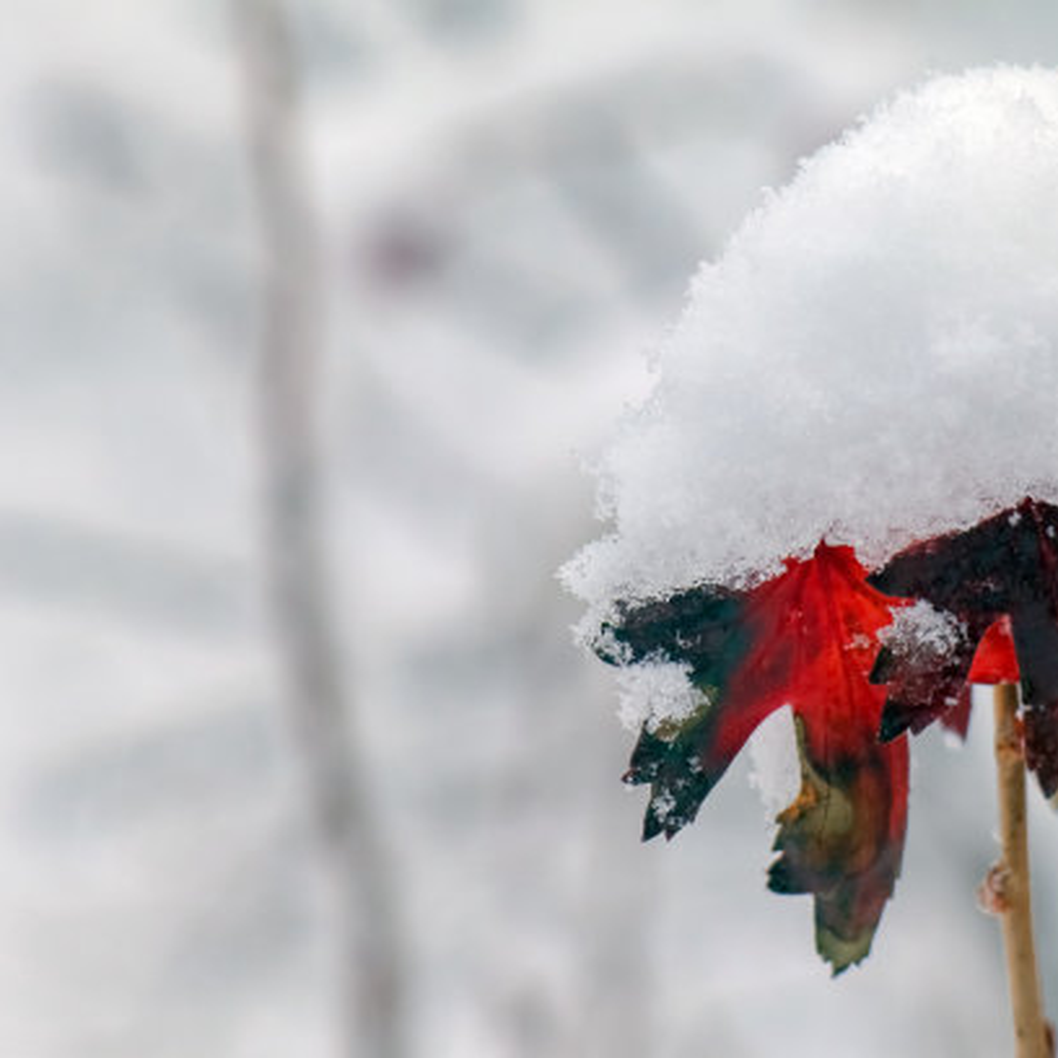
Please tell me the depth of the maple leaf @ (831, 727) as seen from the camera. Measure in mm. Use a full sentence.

The distance between the camera and the maple leaf @ (831, 727) comes out to 220 millimeters.

